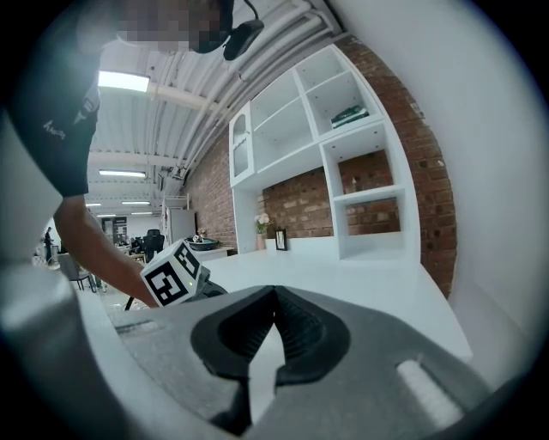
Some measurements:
<question>Where along the depth axis is the spot at (x=350, y=262), counting from the camera?</question>
<answer>Roughly 44.7 centimeters from the viewpoint.</answer>
<question>Can you tell how far the spot at (x=301, y=169) is from the camera?</question>
<answer>Maybe 79.7 centimeters.</answer>
<question>Checking: how far is the spot at (x=313, y=239) from the spot at (x=281, y=223)?</question>
<answer>34.9 centimeters</answer>
<question>How much farther from the viewer is the spot at (x=281, y=223) than the spot at (x=313, y=239)?</question>
<answer>About 27.5 centimeters further away.</answer>
<question>What's the straight distance from the spot at (x=301, y=169) over to the spot at (x=247, y=120)?</question>
<answer>Estimated: 56.2 centimeters.</answer>
<question>Which is closer: the spot at (x=220, y=154), the spot at (x=328, y=233)?</question>
<answer>Closer: the spot at (x=328, y=233)</answer>
<question>How far from the camera would you say the spot at (x=247, y=120) is?</question>
<answer>It's roughly 82.0 centimeters from the lens.</answer>
